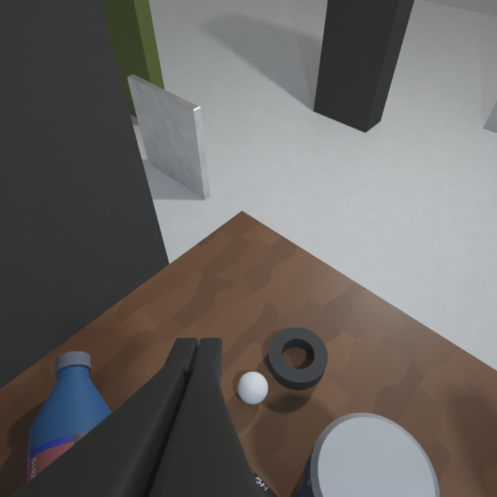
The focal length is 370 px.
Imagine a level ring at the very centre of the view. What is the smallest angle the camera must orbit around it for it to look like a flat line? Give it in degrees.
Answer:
around 49 deg
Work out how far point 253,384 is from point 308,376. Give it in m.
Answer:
around 0.053 m
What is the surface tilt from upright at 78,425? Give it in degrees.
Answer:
around 64 deg
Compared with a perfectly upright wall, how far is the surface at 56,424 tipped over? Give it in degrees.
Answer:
around 88 deg
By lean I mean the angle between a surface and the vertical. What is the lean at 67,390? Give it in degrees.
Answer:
around 63 deg
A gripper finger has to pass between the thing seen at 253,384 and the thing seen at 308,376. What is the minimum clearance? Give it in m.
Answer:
around 0.012 m
